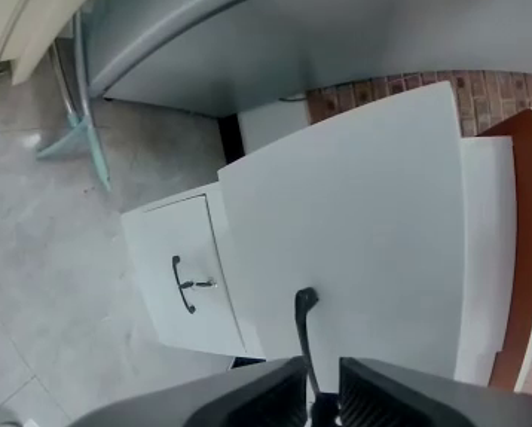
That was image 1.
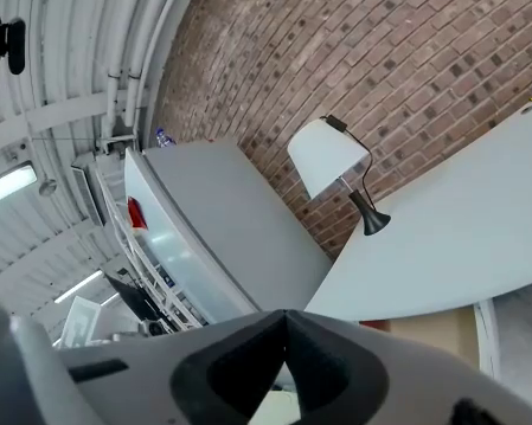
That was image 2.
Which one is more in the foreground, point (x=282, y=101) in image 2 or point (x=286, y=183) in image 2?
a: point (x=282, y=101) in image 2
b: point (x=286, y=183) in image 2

a

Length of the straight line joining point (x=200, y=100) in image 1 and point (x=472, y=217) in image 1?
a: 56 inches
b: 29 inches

b

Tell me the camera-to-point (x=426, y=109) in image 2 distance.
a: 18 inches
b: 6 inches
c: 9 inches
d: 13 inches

a

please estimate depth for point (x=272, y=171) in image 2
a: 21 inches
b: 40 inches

b

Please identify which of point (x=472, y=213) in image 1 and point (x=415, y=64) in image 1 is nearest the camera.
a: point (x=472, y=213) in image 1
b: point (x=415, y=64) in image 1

a

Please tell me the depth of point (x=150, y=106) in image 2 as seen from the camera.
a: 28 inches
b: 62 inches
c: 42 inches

b

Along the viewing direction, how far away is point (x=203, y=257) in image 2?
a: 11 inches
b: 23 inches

b

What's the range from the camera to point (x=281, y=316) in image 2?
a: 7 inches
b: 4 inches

b

